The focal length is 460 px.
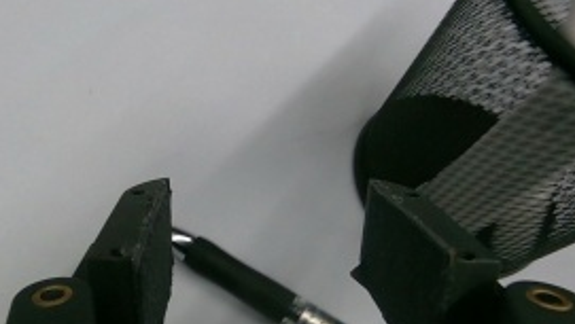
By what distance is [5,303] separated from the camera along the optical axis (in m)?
0.136

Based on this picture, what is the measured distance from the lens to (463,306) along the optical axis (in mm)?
75

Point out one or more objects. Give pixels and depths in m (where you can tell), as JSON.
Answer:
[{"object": "black mesh cup", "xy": [499, 142]}, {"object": "black pen", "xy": [247, 284], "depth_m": 0.149}]

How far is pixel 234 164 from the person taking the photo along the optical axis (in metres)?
0.182

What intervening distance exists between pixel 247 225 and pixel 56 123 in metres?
0.085

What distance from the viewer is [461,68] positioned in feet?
0.443

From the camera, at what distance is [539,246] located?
0.155 metres

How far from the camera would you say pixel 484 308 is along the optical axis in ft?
0.245

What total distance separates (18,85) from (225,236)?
0.106m

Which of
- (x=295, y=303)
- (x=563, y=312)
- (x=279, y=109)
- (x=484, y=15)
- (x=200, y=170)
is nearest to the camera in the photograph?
(x=563, y=312)

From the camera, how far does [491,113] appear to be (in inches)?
5.10

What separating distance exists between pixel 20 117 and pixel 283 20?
128 millimetres

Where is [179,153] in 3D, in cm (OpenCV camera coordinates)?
(-4.3, -0.3, 17.9)

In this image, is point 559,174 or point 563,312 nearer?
point 563,312

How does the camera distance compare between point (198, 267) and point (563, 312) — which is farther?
point (198, 267)

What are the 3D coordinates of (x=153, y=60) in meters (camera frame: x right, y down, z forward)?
(-0.059, -0.045, 0.199)

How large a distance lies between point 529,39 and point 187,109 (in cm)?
12.6

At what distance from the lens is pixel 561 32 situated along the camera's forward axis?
102mm
